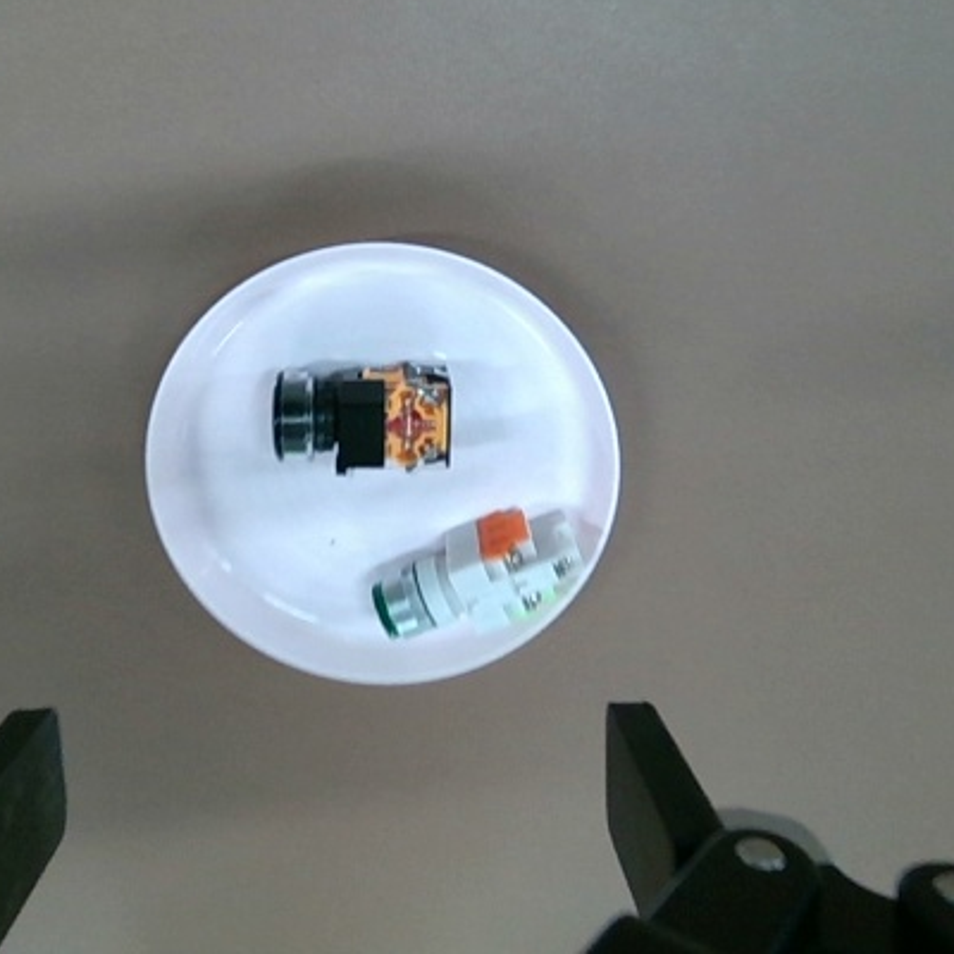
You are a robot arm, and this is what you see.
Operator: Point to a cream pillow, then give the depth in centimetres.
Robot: I can't answer that: there isn't a cream pillow in the photo.
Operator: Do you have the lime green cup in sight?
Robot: No.
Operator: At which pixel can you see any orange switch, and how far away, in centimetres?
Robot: (363, 418), 34.3 cm
